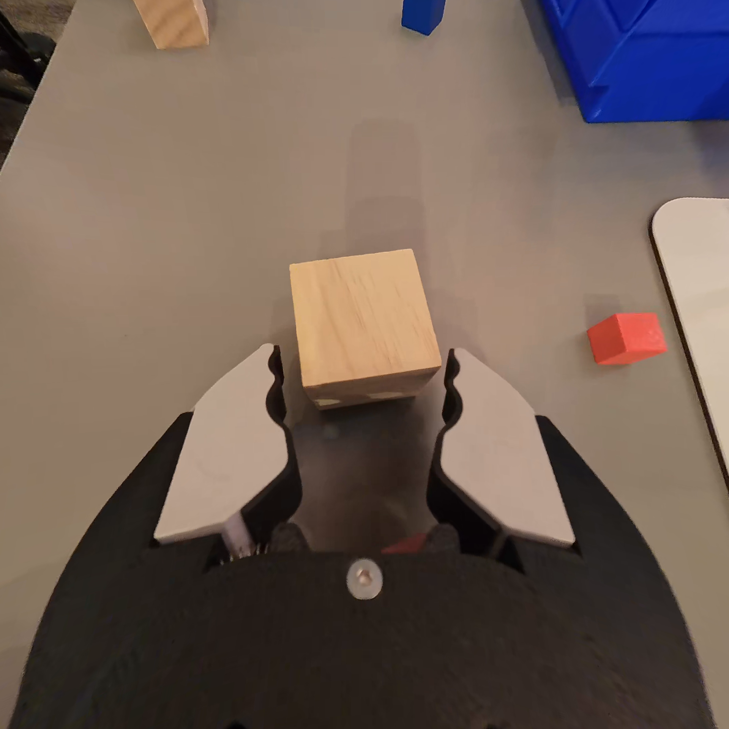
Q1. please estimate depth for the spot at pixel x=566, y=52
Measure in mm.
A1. The camera is 229 millimetres from the spot at pixel x=566, y=52.

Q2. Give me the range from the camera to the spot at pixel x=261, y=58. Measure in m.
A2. About 0.234 metres.

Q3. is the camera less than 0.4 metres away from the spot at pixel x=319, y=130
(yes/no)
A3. yes

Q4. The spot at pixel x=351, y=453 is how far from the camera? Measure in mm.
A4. 148 millimetres or so.

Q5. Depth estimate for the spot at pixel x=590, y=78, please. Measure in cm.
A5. That's 18.9 centimetres.

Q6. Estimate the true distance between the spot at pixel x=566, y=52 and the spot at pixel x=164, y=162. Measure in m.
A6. Close to 0.302 metres.

